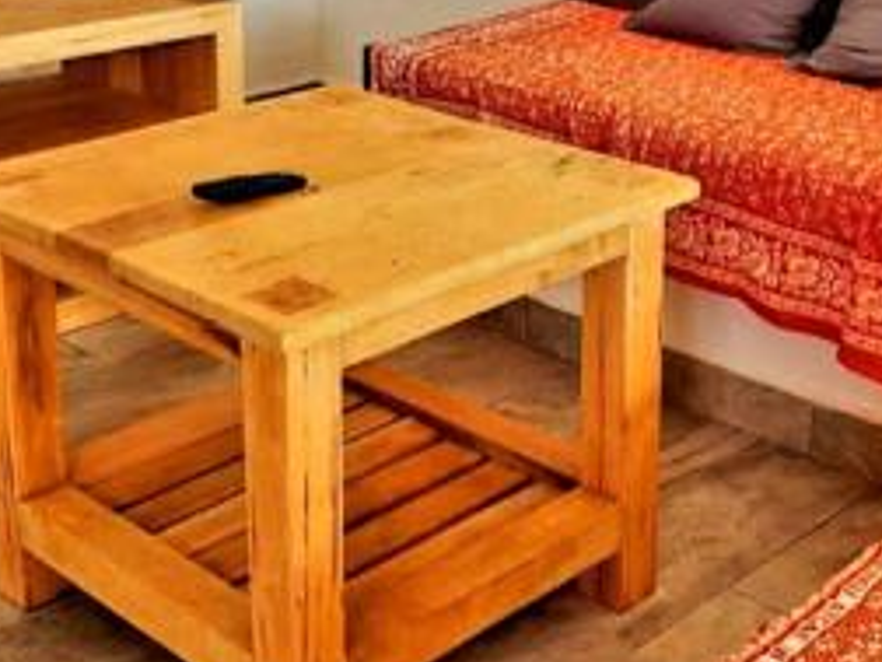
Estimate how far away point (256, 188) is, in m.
2.040
